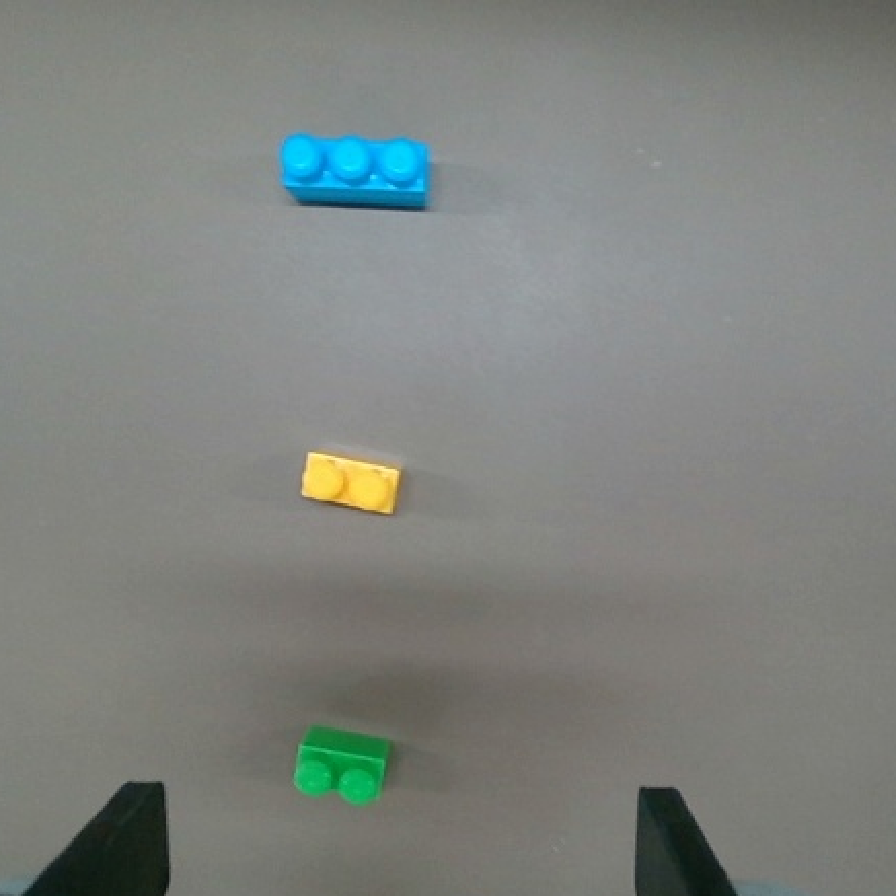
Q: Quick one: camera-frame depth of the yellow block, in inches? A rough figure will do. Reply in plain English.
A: I'd estimate 21 inches.
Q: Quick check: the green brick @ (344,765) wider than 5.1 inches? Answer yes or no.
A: no
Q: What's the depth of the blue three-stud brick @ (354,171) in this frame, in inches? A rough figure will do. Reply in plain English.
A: Roughly 20 inches from the viewpoint.
